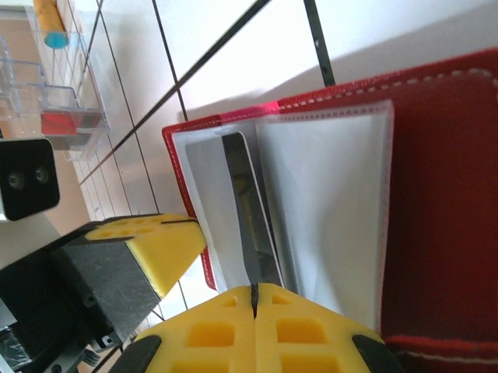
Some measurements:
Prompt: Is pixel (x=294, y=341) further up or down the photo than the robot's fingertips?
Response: down

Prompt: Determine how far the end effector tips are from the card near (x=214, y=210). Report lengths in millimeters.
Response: 61 mm

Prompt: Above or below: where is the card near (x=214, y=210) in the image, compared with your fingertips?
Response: above

